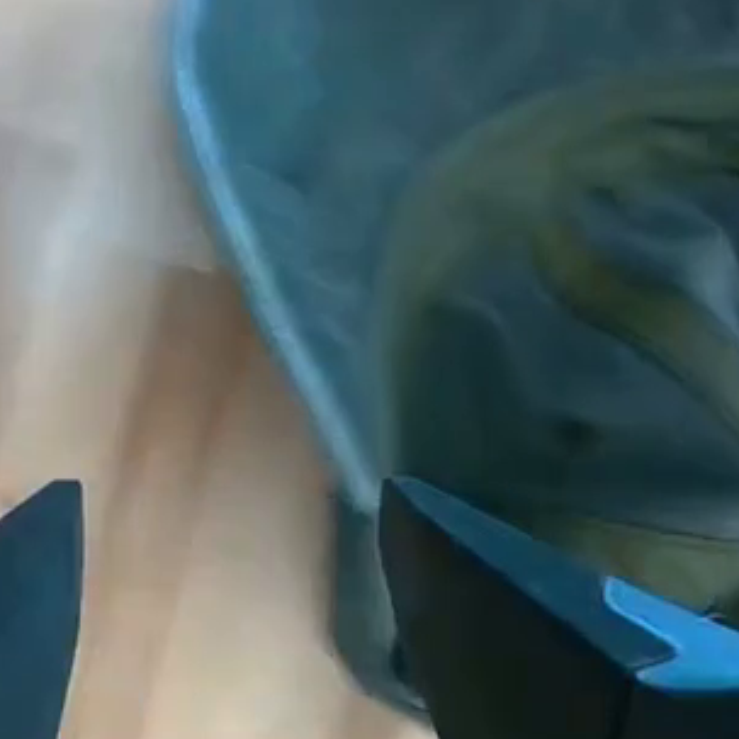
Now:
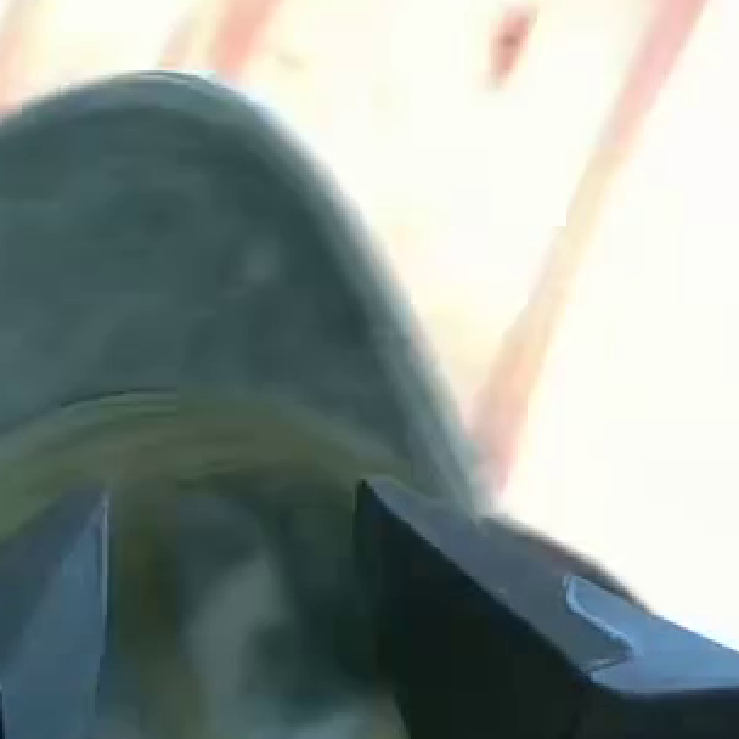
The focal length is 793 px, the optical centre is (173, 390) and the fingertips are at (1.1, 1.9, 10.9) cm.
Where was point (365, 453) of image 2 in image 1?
out of view
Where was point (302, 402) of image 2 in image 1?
out of view
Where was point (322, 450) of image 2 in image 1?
out of view
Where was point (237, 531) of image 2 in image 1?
[688, 218]
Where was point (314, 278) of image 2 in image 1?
out of view
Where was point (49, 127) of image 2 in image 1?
out of view
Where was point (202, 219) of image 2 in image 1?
out of view
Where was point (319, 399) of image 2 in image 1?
out of view
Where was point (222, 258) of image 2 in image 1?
out of view
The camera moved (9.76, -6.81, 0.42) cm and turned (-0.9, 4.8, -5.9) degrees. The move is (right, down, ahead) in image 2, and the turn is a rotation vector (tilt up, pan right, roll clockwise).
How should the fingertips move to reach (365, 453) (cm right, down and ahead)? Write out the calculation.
Match in image 1: out of view, so can't triangulate
Depth ≈ 17.8 cm
Right of the camera = (x − centre x) × depth / focal length = (365 − 173) × 17.8 / 793 = 4.3 cm
Down from the camera = (y − centre y) × depth / focal length = (453 − 390) × 17.8 / 793 = 1.4 cm
From the fingertips = (right, down, depth) − fingertips = (4.3, 1.4, 17.8) − (1.1, 1.9, 10.9) = (3.2, -0.5, 6.9) cm
Is that point where the fingertips would close? no
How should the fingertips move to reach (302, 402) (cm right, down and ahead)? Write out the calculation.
Match in image 1: out of view, so can't triangulate
Depth ≈ 18.2 cm
Right of the camera = (x − centre x) × depth / focal length = (302 − 173) × 18.2 / 793 = 3.0 cm
Down from the camera = (y − centre y) × depth / focal length = (402 − 390) × 18.2 / 793 = 0.3 cm
From the fingertips = (right, down, depth) − fingertips = (3.0, 0.3, 18.2) − (1.1, 1.9, 10.9) = (1.9, -1.6, 7.3) cm
Is that point where the fingertips would close? no
